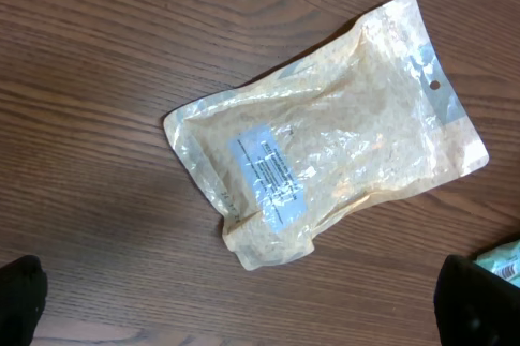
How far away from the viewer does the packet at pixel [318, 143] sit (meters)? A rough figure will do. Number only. 0.26
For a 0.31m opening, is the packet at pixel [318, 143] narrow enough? Yes.
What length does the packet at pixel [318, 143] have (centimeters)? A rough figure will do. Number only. 22
